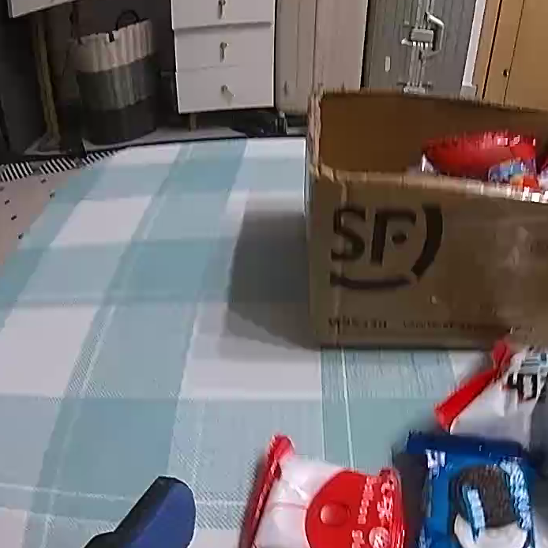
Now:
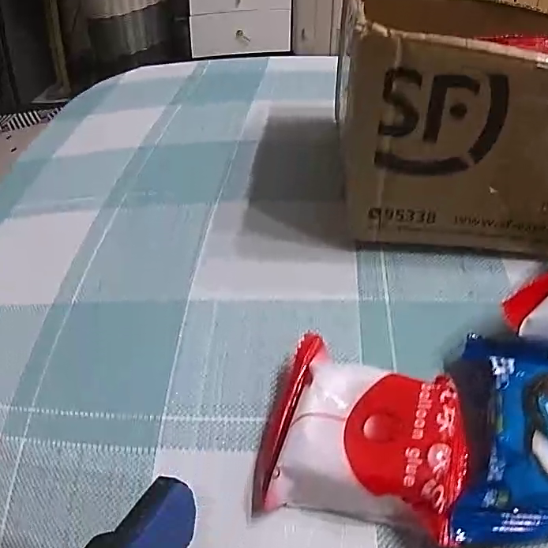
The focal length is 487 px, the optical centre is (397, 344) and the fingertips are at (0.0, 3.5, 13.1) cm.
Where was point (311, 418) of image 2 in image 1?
[279, 507]
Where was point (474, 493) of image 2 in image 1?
out of view
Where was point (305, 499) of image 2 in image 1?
out of view
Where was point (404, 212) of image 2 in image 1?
[359, 320]
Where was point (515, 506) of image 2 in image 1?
out of view
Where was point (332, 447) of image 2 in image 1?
[296, 530]
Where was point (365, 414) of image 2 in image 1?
[321, 503]
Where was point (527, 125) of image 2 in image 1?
[462, 244]
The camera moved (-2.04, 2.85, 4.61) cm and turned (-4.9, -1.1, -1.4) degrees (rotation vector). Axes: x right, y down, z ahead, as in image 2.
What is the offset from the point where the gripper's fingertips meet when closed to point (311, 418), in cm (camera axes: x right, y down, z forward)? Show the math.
Match in image 1: (279, 507)
Lens distortion: too large to triangulate
Depth ~ 16.8 cm
Right of the camera = (x - centre x) * depth / focal length = (311 - 397) * 16.8 / 487 = -3.0 cm
Down from the camera = (y - centre y) * depth / focal length = (418 - 344) * 16.8 / 487 = 2.6 cm
From the fingertips = (right, down, depth) - fingertips = (-3.0, 2.6, 16.8) - (0.0, 3.5, 13.1) = (-3.0, -0.9, 3.7) cm
Between the fingers? no
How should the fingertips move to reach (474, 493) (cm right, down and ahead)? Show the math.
Match in image 1: out of view, so can't triangulate
Depth ~ 16.0 cm
Right of the camera ~ 2.6 cm
Down from the camera ~ 5.1 cm
From the fingertips = (right, down, depth) - fingertips = (2.6, 5.1, 16.0) - (0.0, 3.5, 13.1) = (2.6, 1.6, 2.9) cm
Between the fingers? no
